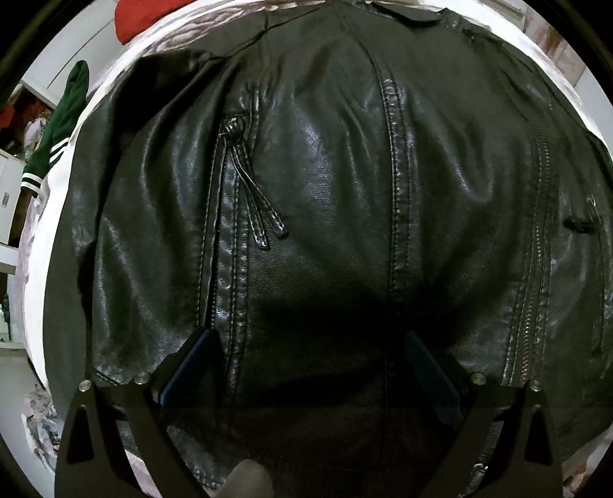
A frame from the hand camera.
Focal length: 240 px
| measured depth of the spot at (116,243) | 11.9 centimetres |
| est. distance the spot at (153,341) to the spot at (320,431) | 10.5 centimetres |
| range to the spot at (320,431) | 9.3 centimetres |
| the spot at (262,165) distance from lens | 11.4 centimetres |
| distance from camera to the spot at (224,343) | 10.7 centimetres |
